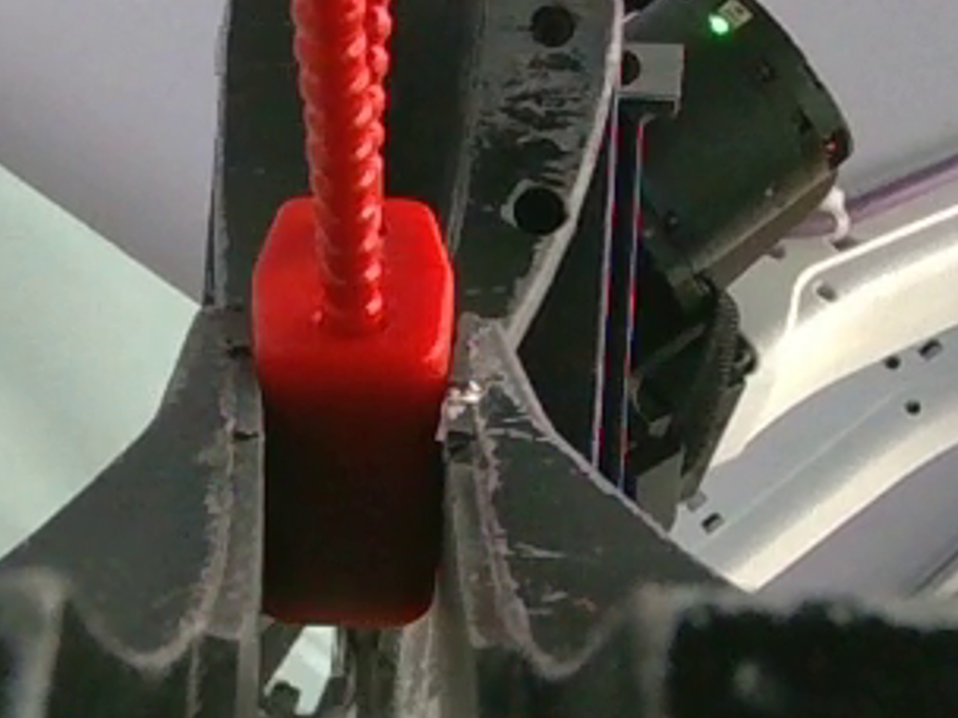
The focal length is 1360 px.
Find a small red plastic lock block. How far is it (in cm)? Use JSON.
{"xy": [345, 382], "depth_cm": 11.4}
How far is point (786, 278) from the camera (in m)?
0.374
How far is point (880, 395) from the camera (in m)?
0.504
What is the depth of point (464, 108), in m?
0.206
